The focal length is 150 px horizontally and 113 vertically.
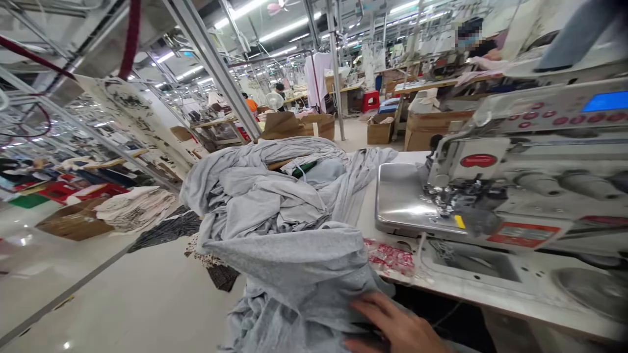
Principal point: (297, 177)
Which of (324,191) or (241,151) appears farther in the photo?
(241,151)

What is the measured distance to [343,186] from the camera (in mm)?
456

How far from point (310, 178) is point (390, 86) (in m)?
3.262

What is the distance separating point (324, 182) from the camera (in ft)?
1.708

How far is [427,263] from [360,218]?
15.2 centimetres

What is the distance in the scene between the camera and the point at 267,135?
2.267 ft

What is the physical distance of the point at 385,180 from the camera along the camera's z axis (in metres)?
0.356

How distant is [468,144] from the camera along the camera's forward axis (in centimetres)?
19.7

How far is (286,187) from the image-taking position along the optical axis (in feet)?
1.440

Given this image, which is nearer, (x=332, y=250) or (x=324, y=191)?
(x=332, y=250)

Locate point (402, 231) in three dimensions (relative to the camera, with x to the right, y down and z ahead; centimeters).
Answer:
(21.4, 14.6, 31.4)

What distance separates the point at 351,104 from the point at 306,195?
13.781 feet

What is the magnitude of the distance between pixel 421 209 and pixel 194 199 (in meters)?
0.594

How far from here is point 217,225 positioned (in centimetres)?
45.4

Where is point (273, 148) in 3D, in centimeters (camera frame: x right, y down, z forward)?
(-9.3, -14.9, 59.7)

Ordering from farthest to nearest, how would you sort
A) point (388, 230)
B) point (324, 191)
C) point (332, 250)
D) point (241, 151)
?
point (241, 151), point (324, 191), point (388, 230), point (332, 250)

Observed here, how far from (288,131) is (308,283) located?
70.1 cm

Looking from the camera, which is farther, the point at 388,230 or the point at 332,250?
the point at 388,230

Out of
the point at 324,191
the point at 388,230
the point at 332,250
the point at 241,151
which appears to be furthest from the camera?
the point at 241,151

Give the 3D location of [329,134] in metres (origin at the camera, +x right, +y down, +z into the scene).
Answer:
(0.437, -0.774, 2.104)

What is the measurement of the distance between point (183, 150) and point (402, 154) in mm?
783

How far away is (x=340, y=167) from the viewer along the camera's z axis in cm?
54.6

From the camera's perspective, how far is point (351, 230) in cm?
28.9
